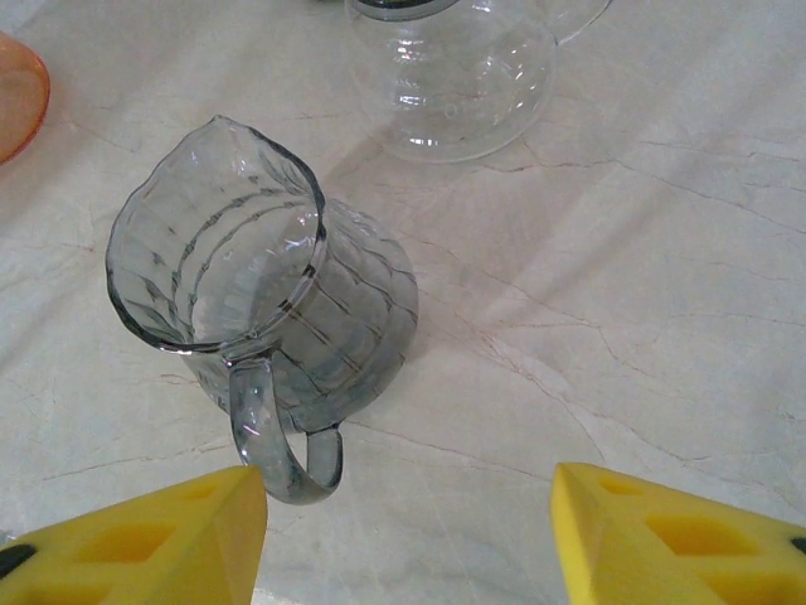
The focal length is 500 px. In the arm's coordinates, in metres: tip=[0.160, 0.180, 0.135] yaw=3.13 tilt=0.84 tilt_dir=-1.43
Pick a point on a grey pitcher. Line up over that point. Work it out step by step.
Grey pitcher: at (242, 204)
Where the gripper would land: (456, 492)
Gap right in the image: about -0.080 m
Gap up in the image: about 0.115 m
Image right, in the arm's axes = (cos(yaw), sin(yaw)) = (cos(3.13), sin(3.13)) = (-1.000, 0.012)
Image up, in the arm's axes = (-sin(yaw), cos(yaw)) = (-0.012, -1.000)
Move = gap right * image right + gap up * image up = -0.080 * (-1.000, 0.012) + 0.115 * (-0.012, -1.000) = (0.079, -0.116) m
Target = tip + move = (0.160, 0.180) + (0.079, -0.116) = (0.239, 0.064) m
Distance to move = sqrt(0.079^2 + (-0.116)^2) = 0.140 m
Already lined up (within 0.02 m)? 0.140 >= 0.02, so no
